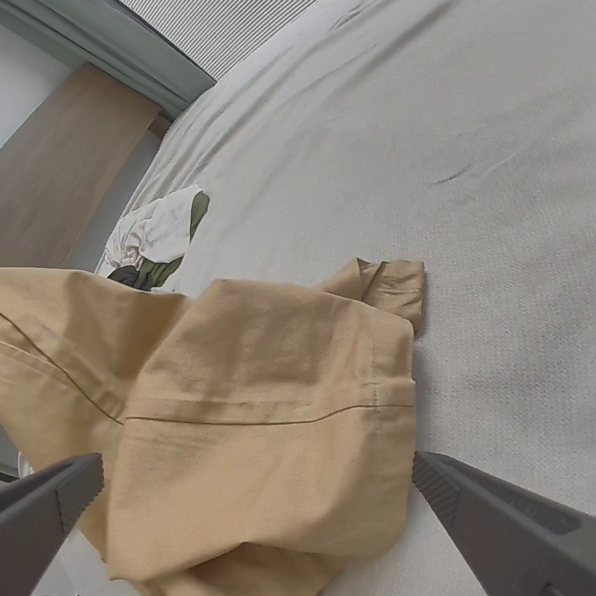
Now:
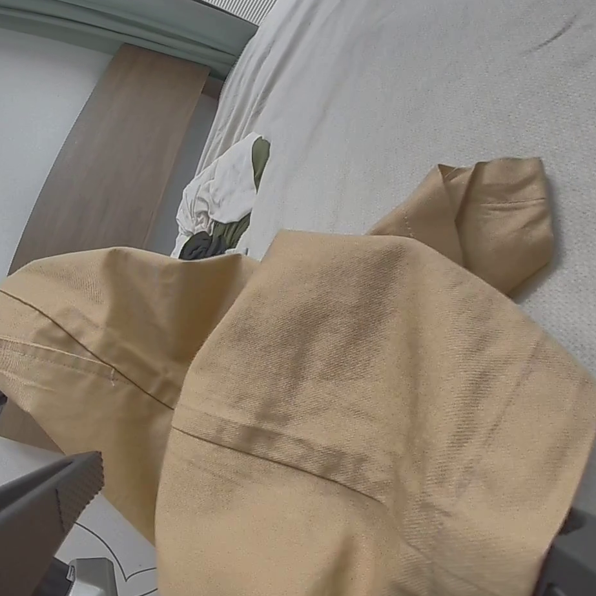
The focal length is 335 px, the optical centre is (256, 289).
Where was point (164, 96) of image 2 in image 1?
[112, 124]
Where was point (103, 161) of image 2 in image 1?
[38, 172]
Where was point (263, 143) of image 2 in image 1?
[204, 197]
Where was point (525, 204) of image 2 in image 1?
[406, 291]
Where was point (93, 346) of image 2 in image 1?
[50, 351]
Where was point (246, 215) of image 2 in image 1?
[177, 259]
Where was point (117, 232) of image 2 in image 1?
[37, 247]
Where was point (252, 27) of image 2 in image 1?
[209, 80]
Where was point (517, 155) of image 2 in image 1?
[407, 258]
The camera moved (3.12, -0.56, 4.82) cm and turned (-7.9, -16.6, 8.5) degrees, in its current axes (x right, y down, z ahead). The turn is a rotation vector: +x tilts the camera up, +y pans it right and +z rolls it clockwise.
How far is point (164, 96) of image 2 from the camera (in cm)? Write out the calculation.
In image 1: (112, 124)
Lens distortion: too large to triangulate
Depth ≈ 115.2 cm
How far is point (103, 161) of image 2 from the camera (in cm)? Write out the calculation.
In image 1: (38, 172)
Lens distortion: too large to triangulate
Depth ≈ 103.3 cm
